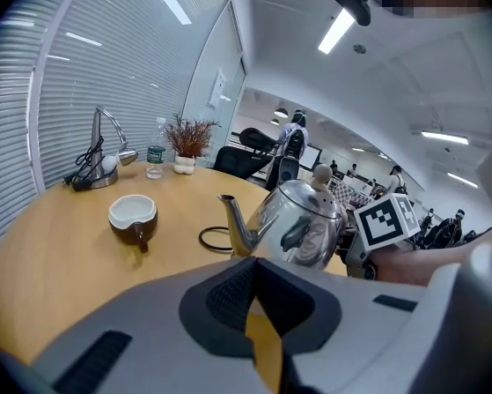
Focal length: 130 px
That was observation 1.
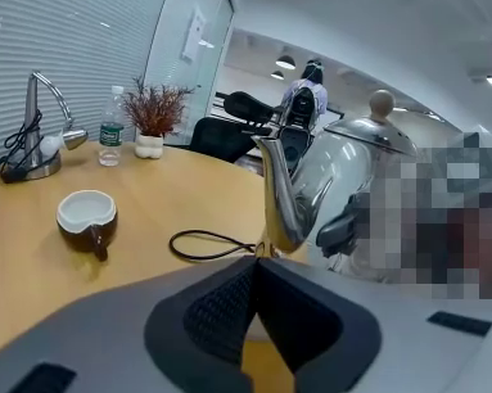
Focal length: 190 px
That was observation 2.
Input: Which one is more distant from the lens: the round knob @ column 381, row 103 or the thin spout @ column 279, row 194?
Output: The round knob is further away.
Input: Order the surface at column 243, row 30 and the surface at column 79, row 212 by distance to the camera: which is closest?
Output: Should be the surface at column 79, row 212.
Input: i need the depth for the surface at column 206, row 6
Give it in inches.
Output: The depth is 51.6 inches.
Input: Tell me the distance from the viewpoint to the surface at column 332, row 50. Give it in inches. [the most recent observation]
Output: I'd say 97.6 inches.
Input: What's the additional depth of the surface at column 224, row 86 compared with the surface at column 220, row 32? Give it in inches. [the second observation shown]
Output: It's 67.1 inches deeper.
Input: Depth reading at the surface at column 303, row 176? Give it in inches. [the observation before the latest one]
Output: Approximately 91.3 inches.
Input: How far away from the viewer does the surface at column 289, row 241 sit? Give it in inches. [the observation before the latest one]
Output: It's about 5.7 inches away.
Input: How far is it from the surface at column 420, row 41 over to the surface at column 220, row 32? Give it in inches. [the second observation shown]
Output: I get 145.6 inches.
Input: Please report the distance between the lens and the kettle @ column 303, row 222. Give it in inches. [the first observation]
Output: 5.6 inches, roughly.
